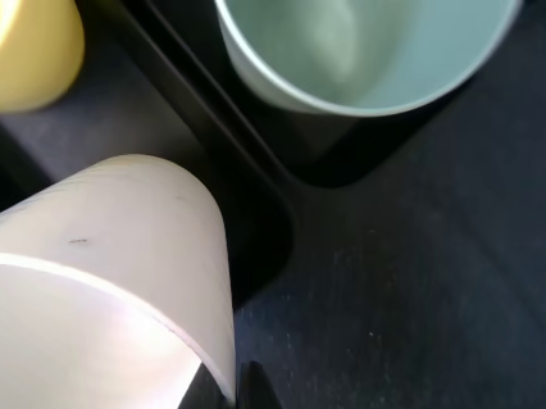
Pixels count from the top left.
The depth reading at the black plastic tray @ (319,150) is 17.9 cm.
